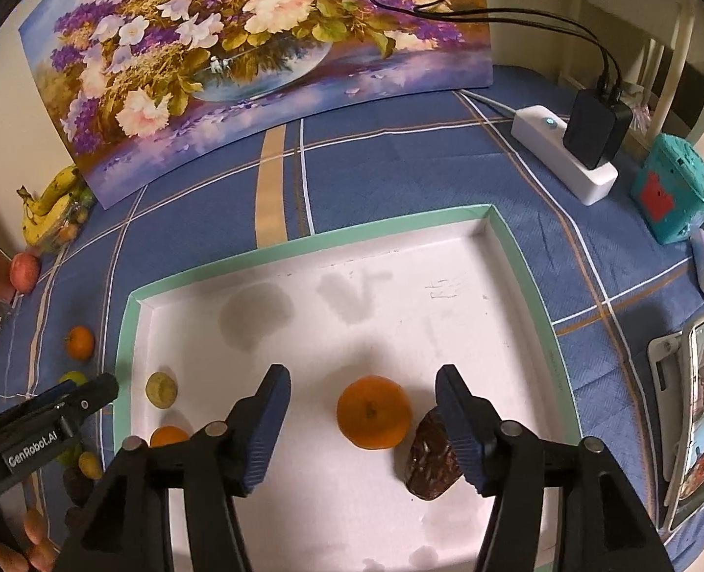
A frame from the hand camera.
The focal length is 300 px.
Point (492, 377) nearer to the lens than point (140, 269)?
Yes
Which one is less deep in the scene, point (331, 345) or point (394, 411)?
Point (394, 411)
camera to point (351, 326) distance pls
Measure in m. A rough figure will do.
0.19 m
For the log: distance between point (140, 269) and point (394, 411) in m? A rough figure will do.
0.28 m
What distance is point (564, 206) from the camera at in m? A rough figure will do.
0.20 m
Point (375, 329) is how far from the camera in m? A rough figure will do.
0.19 m
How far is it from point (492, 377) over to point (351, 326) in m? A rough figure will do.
0.09 m
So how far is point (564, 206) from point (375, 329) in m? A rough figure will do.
0.19 m
